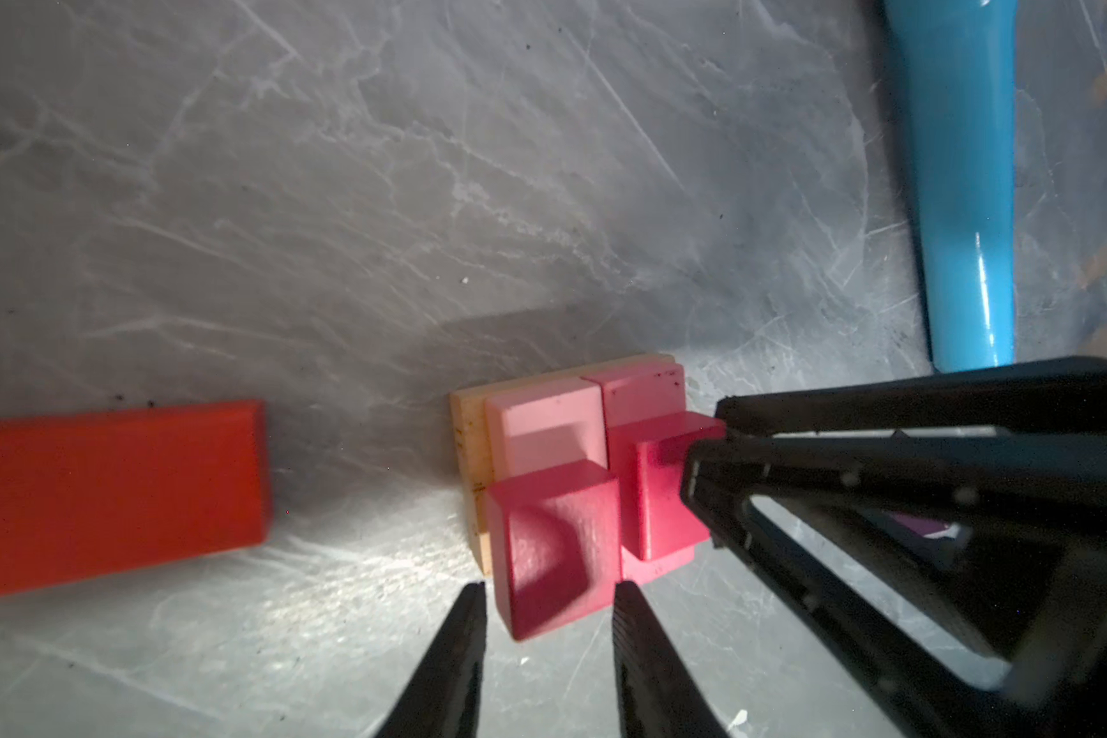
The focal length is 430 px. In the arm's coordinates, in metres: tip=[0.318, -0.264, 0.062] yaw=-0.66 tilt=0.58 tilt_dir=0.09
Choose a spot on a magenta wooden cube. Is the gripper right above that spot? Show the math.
Magenta wooden cube: pixel (551, 511)
Spot straight below the gripper: (539, 600)
Offset right in the image ≈ 0.002 m
Offset up in the image ≈ 0.020 m
Image right, in the arm's axes = (cos(yaw), sin(yaw)) = (cos(-0.66), sin(-0.66)) = (0.790, -0.613)
Image up, in the arm's axes = (-sin(yaw), cos(yaw)) = (0.613, 0.790)
Move = offset right * image right + offset up * image up = 0.002 * (0.790, -0.613) + 0.020 * (0.613, 0.790) = (0.014, 0.015) m
New position = tip + move = (0.318, -0.264) + (0.014, 0.015) = (0.332, -0.249) m
Distance to move = sqrt(0.014^2 + 0.015^2) = 0.021 m
Lined up (within 0.02 m)? 0.021 >= 0.02, so no
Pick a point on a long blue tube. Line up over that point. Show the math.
Long blue tube: pixel (951, 25)
Spot straight below the gripper: (539, 600)
Offset right in the image ≈ 0.190 m
Offset up in the image ≈ 0.173 m
Image right, in the arm's axes = (cos(yaw), sin(yaw)) = (cos(-0.66), sin(-0.66)) = (0.790, -0.613)
Image up, in the arm's axes = (-sin(yaw), cos(yaw)) = (0.613, 0.790)
Move = offset right * image right + offset up * image up = 0.190 * (0.790, -0.613) + 0.173 * (0.613, 0.790) = (0.256, 0.020) m
New position = tip + move = (0.318, -0.264) + (0.256, 0.020) = (0.574, -0.244) m
Distance to move = sqrt(0.256^2 + 0.020^2) = 0.257 m
Lined up before moving (within 0.02 m)? 0.257 >= 0.02, so no
